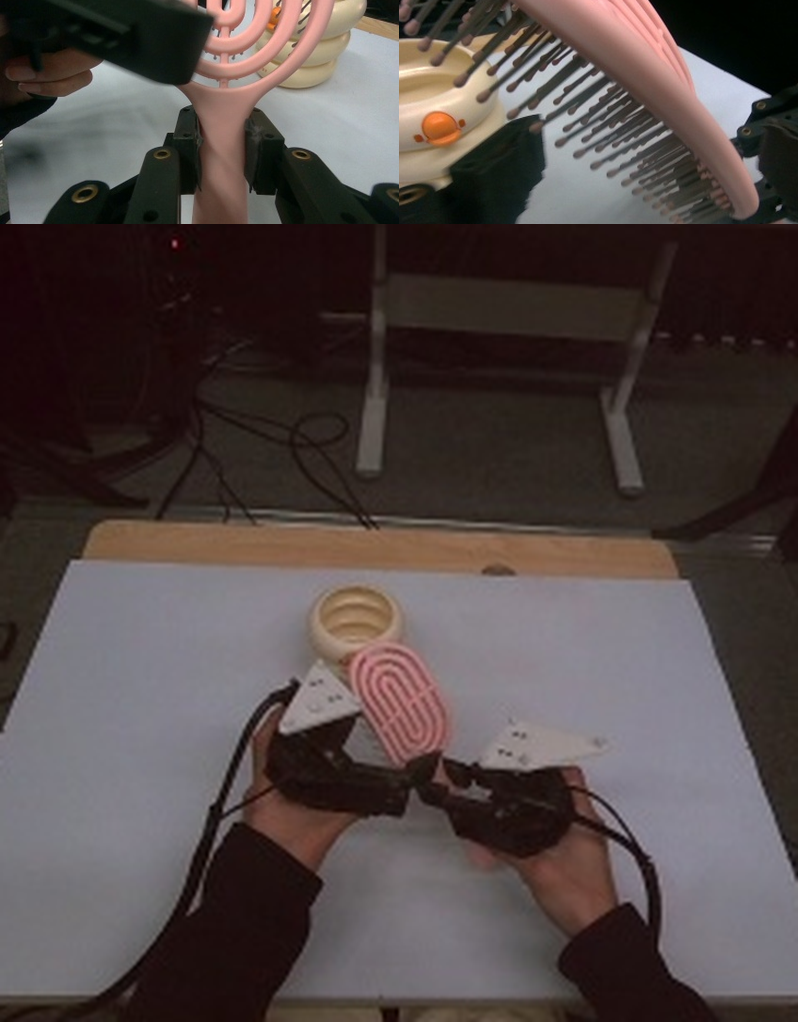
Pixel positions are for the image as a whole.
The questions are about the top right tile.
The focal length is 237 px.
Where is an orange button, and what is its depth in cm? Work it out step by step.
Location: (439, 127)
Opposite edges: (433, 112), (448, 144)
Span in pixels = √((448 − 433)² + (144 − 112)²) = 35 px
Actual span ≈ 2.1 cm
Distance from the camera = focal length × actual span ÷ span in pixels = 237 × 2.1 ÷ 35 = 14.2 cm
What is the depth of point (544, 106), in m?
0.29
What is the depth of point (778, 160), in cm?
8.3
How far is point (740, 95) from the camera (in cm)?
40.9
